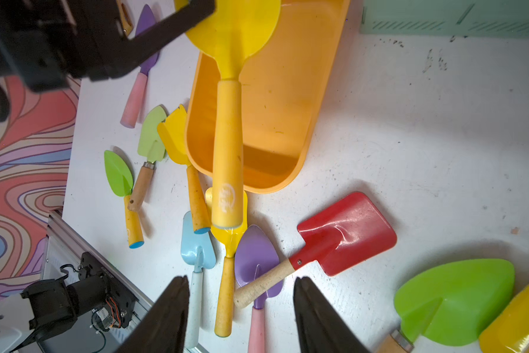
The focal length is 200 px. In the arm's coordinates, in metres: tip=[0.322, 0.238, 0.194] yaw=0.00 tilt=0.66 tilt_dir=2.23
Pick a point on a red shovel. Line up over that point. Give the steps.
Red shovel: at (349, 232)
Spot straight below the gripper: (305, 224)
Gap right in the picture: about 0.050 m
Gap up in the picture: about -0.004 m
Picture right, in the arm's axes = (cos(yaw), sin(yaw)) = (cos(0.00), sin(0.00)) = (1.000, 0.000)
Picture up, in the arm's axes = (-sin(yaw), cos(yaw)) = (0.000, 1.000)
Move = gap right * picture right + gap up * picture up = 0.050 * (1.000, 0.000) + (-0.004) * (0.000, 1.000) = (0.050, -0.004) m
New position = tip + move = (0.322, 0.238) + (0.050, -0.004) = (0.372, 0.234) m
Distance to move = sqrt(0.050^2 + (-0.004)^2) = 0.050 m
Lined up before the move (within 0.02 m)? 0.050 >= 0.02, so no
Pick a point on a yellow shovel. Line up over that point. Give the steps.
Yellow shovel: at (232, 34)
Spot straight below the gripper: (305, 224)
Gap right in the picture: about -0.026 m
Gap up in the picture: about 0.146 m
Picture right, in the arm's axes = (cos(yaw), sin(yaw)) = (cos(0.00), sin(0.00)) = (1.000, 0.000)
Picture up, in the arm's axes = (-sin(yaw), cos(yaw)) = (0.000, 1.000)
Move = gap right * picture right + gap up * picture up = -0.026 * (1.000, 0.000) + 0.146 * (0.000, 1.000) = (-0.026, 0.146) m
New position = tip + move = (0.322, 0.238) + (-0.026, 0.146) = (0.296, 0.384) m
Distance to move = sqrt((-0.026)^2 + 0.146^2) = 0.148 m
Lined up before the move (within 0.02 m)? 0.148 >= 0.02, so no
